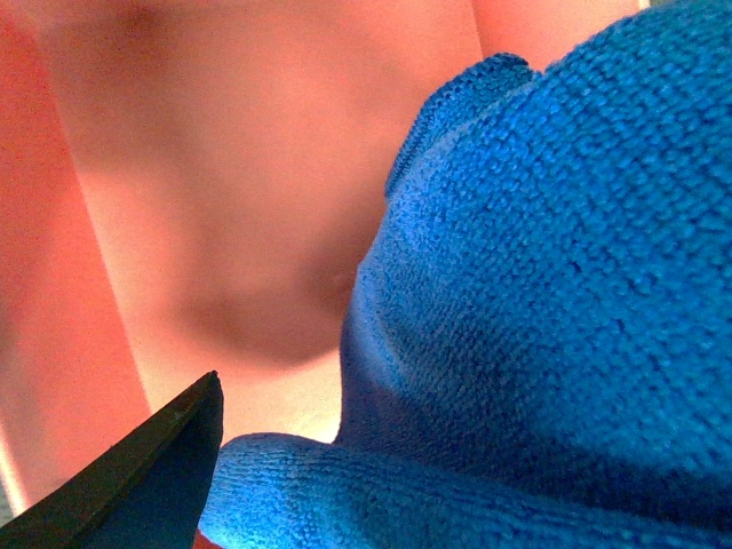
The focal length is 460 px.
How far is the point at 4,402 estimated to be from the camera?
0.386 feet

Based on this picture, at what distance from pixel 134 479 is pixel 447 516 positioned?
4.6 cm

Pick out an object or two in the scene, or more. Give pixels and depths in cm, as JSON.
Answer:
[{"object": "bin", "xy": [228, 170], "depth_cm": 22.8}, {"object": "towel", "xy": [549, 285], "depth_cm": 6.3}]

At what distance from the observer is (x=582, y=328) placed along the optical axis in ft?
0.198

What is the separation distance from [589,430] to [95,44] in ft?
0.825

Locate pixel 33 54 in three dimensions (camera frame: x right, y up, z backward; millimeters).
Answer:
(-145, 99, -197)

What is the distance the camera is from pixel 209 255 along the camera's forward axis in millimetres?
227

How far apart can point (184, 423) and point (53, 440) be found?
83mm

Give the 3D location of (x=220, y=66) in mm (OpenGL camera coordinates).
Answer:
(-72, 106, -224)

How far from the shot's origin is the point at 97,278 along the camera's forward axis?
0.206 metres

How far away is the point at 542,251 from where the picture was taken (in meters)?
0.063

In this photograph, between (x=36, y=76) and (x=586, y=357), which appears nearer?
(x=586, y=357)

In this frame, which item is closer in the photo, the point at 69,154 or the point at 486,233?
the point at 486,233

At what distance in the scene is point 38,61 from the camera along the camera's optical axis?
0.200 metres

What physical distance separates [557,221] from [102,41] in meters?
0.234

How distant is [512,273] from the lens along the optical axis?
0.219 ft

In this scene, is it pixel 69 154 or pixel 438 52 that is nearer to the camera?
pixel 69 154

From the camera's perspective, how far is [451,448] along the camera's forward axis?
0.272 feet
